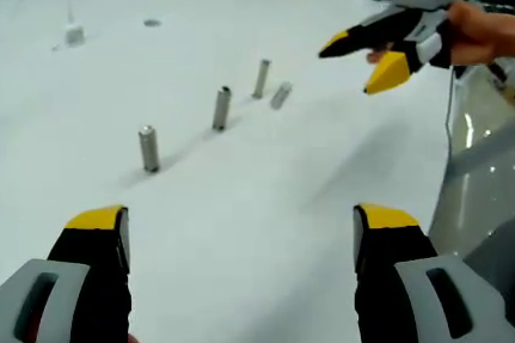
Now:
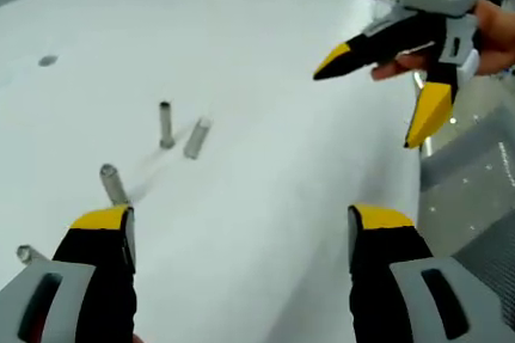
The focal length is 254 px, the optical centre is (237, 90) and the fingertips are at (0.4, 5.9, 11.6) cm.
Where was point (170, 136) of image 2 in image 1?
[262, 89]
